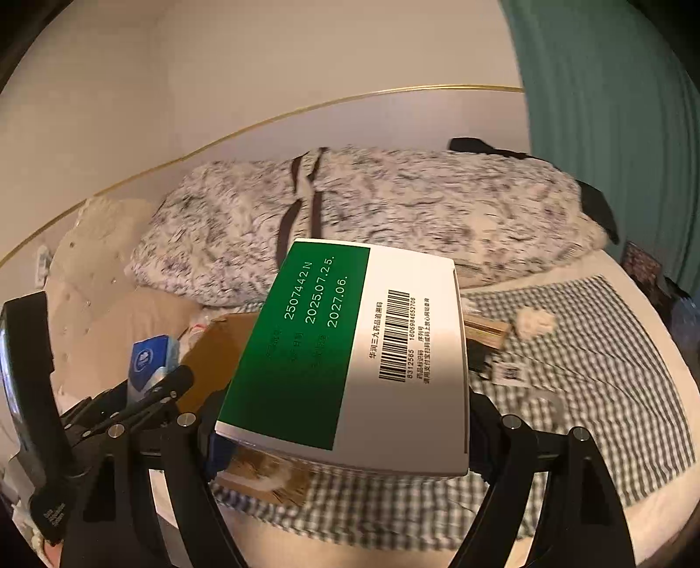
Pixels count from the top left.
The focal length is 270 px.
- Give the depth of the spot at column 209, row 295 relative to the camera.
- around 29.3 inches
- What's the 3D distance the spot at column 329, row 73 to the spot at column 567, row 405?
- around 61.8 inches
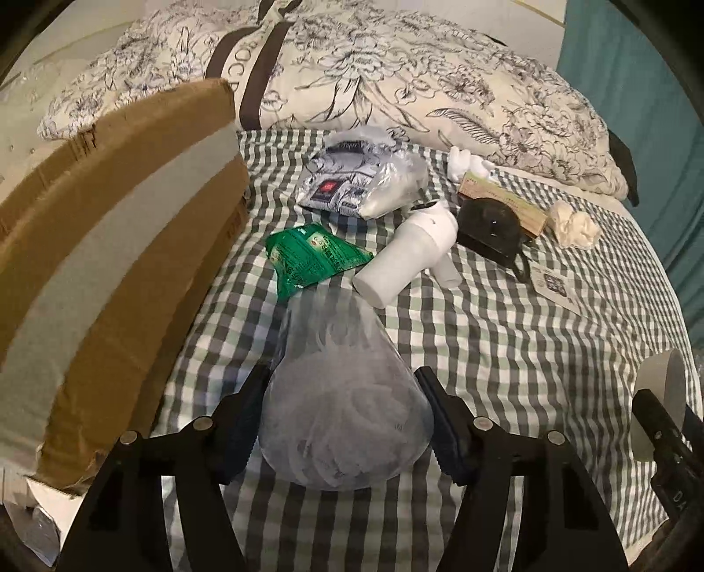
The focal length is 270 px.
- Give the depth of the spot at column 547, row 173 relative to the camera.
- around 14.6 inches
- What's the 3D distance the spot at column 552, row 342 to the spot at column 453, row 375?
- around 4.4 inches
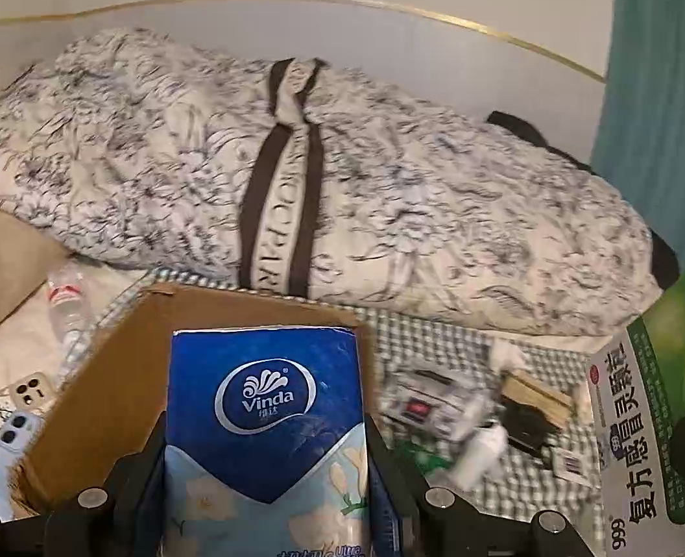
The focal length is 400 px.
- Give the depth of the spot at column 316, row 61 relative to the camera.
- around 36.1 inches
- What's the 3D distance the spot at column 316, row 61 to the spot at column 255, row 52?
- around 17.8 inches
